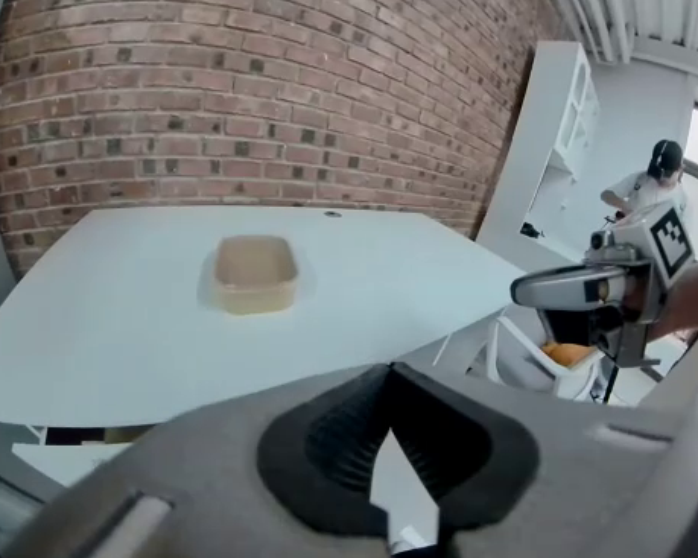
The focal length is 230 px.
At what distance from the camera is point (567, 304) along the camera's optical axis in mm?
147

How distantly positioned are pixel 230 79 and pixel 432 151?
806mm

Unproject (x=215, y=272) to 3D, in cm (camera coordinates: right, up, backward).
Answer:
(-17.8, 0.6, -29.4)

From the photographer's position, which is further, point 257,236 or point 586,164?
point 586,164

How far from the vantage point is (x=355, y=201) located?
2.794 feet

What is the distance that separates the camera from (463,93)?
75.3 centimetres

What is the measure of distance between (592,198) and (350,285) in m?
2.292

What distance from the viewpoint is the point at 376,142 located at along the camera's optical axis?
29.35 inches

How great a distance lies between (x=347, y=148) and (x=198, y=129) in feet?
1.512

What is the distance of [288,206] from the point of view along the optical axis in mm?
749

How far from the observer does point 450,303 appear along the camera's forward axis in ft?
1.384

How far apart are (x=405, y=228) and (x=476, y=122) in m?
0.751

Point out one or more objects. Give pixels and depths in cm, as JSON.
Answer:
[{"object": "container", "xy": [253, 272], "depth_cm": 40.3}]

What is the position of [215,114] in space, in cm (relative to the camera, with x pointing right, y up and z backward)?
(-37.7, 42.4, -50.1)

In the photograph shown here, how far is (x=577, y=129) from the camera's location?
0.837m

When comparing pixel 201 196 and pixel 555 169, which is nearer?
pixel 201 196

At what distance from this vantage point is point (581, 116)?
0.774 m

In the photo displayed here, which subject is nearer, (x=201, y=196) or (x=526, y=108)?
(x=201, y=196)
